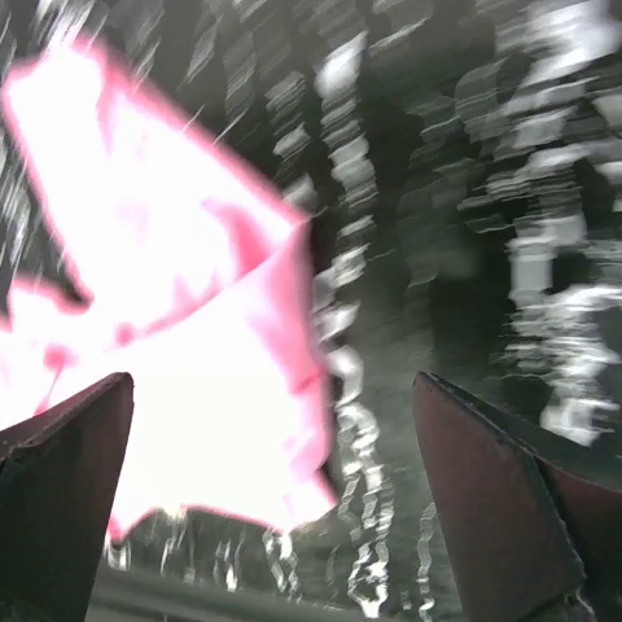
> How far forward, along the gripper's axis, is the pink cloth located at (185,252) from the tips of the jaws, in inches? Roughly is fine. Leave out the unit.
6
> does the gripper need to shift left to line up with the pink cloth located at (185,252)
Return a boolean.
true
